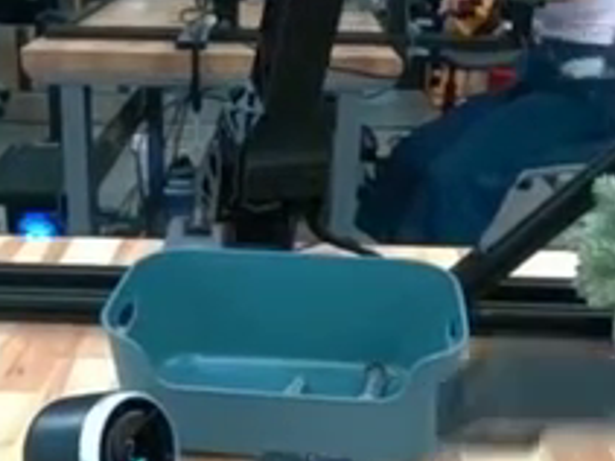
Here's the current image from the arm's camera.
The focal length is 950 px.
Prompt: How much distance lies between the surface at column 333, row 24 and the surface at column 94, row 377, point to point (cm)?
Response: 27.5cm

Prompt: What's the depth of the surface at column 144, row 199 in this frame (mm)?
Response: 2898mm

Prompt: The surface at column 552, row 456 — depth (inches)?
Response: 21.8in

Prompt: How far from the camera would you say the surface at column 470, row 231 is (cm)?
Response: 250.6cm

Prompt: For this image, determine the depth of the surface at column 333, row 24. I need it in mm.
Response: 607mm

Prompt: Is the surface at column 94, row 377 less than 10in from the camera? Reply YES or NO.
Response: NO

